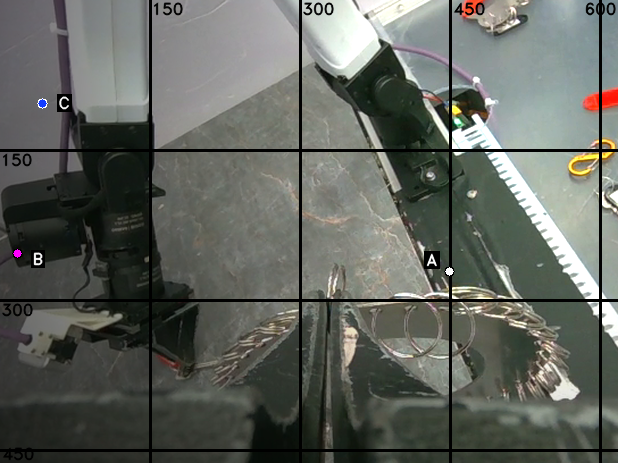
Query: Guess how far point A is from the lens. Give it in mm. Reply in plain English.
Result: Measured from the camera, point A is 483 mm away.
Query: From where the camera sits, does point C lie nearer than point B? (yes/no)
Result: No.
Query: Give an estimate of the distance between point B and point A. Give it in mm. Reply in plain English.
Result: Point B and point A are 391 mm apart.
